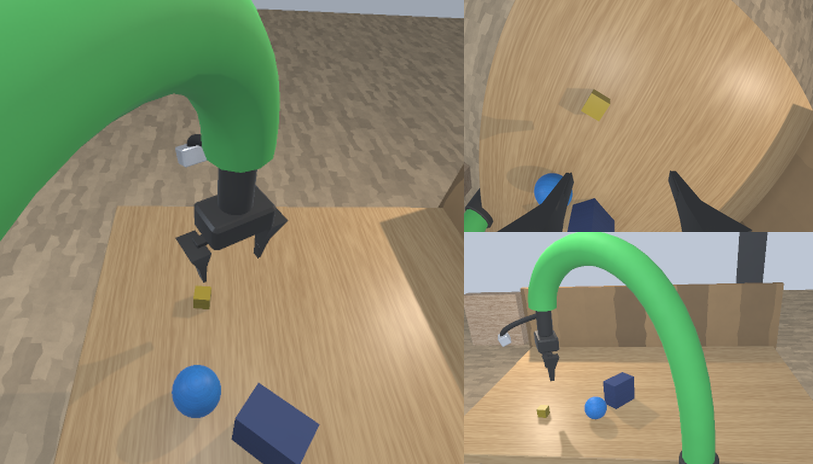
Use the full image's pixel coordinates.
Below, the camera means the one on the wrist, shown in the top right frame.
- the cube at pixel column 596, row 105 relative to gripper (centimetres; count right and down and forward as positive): [-3, -3, 9]
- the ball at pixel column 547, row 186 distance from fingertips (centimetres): 14
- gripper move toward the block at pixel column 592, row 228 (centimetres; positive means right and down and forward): [-4, 15, 4]
